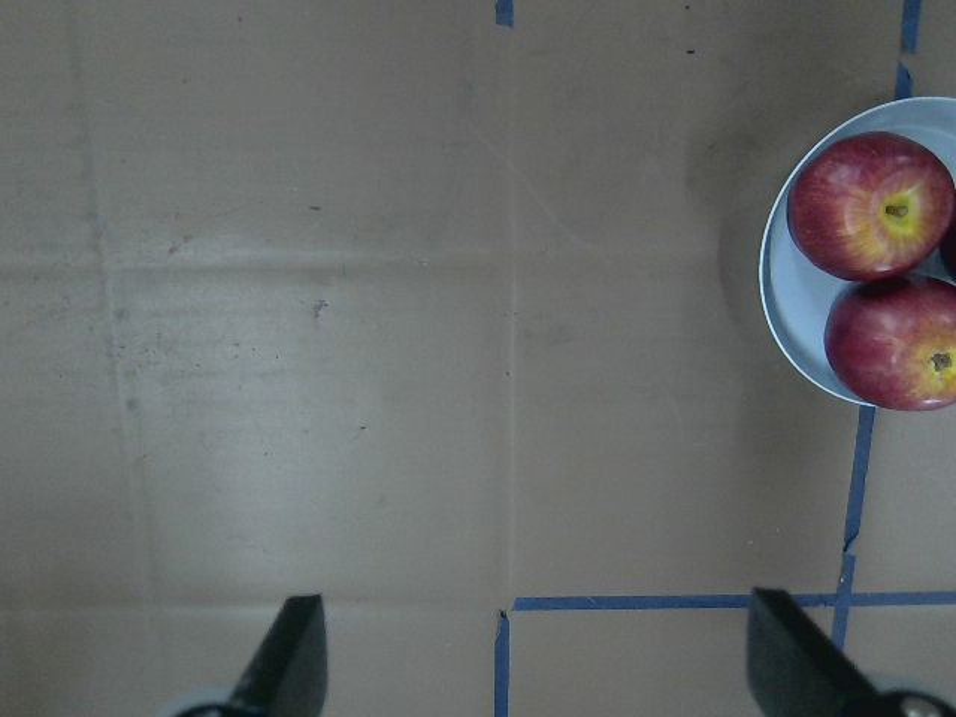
[request] What planar move lines the claw up with the apple at (871, 205), no forward motion (cm)? Count left and down as positive.
[reply] [-18.6, -11.7]
